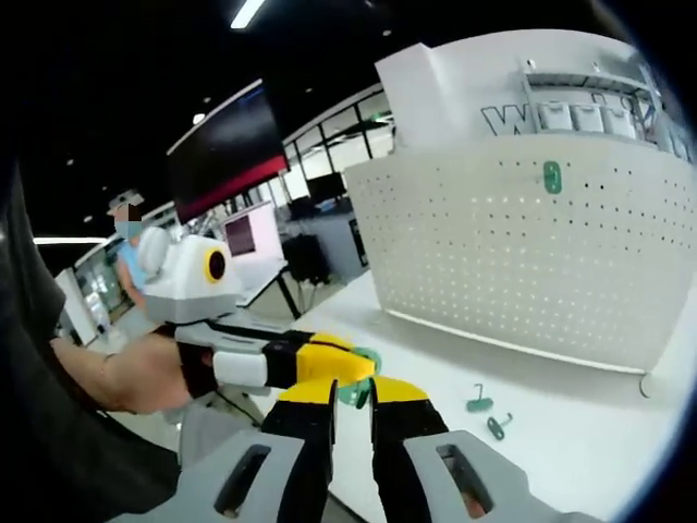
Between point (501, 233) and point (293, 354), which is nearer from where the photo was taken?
point (293, 354)

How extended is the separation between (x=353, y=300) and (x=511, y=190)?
0.538m

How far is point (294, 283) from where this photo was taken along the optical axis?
121.71 inches

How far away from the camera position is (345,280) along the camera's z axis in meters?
2.836

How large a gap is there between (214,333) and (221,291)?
0.042m

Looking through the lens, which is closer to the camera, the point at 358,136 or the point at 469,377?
the point at 469,377

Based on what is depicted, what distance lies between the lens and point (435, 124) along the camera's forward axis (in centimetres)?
212.1

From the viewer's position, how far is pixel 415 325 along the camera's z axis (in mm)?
517

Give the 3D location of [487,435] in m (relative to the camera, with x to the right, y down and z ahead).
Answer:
(0.197, 0.242, 0.229)

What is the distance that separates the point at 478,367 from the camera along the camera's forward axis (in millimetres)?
350

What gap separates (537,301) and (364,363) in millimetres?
331

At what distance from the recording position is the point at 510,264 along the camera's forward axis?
0.301 meters

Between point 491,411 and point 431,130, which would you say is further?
point 431,130

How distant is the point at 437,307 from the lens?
45.9 centimetres

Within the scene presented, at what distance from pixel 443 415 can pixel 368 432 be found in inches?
4.83

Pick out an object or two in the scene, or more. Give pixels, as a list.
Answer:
- white counter (577, 430)

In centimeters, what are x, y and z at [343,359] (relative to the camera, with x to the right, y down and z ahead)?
(-0.5, 5.3, 13.1)

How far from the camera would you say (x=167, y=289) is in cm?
11.8
